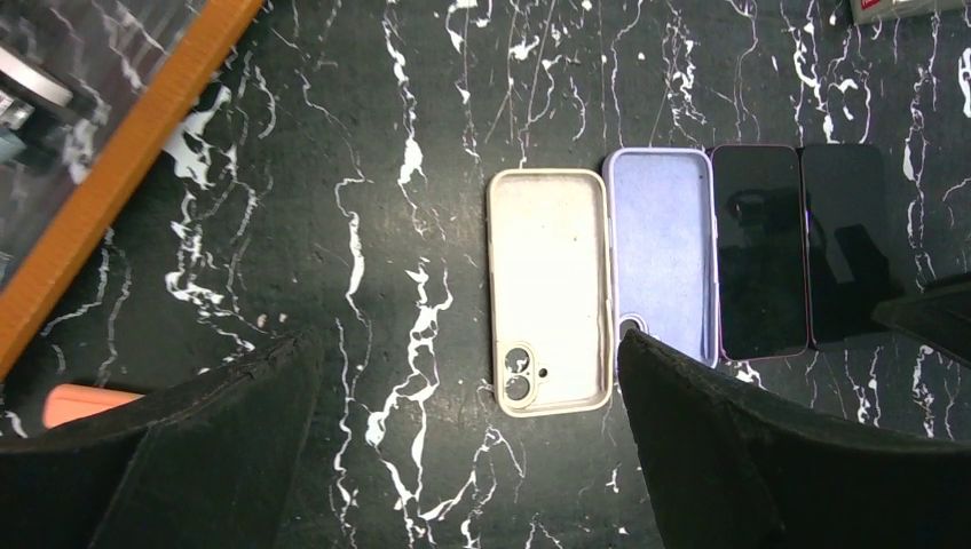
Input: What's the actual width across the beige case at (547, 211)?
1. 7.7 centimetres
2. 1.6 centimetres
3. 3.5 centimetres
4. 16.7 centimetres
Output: 1. 7.7 centimetres
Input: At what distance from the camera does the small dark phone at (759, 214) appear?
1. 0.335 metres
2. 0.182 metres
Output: 1. 0.335 metres
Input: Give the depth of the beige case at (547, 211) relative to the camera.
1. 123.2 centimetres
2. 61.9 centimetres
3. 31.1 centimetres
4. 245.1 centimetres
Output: 3. 31.1 centimetres
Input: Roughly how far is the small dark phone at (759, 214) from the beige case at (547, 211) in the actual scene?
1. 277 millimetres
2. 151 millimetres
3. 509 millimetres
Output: 2. 151 millimetres
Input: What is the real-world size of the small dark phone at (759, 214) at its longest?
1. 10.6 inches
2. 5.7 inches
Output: 2. 5.7 inches
